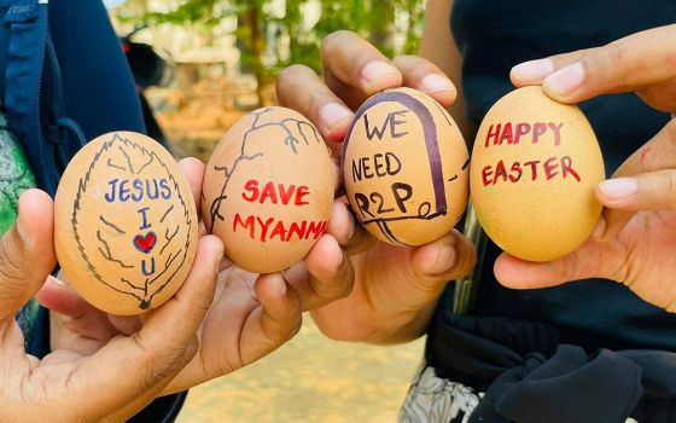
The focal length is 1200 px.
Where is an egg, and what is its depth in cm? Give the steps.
Pixel: (124, 224)
Edge pixels: (117, 132), (132, 313)
Size in the image = √((132 - 117)² + (313 - 132)²) = 182 px
Actual size ≈ 5.6 cm
Distance = focal length × actual size / size in the image = 1200 × 5.6 / 182 = 36.9 cm
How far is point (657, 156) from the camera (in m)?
0.359
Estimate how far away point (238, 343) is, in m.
0.415
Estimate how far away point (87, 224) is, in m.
0.363
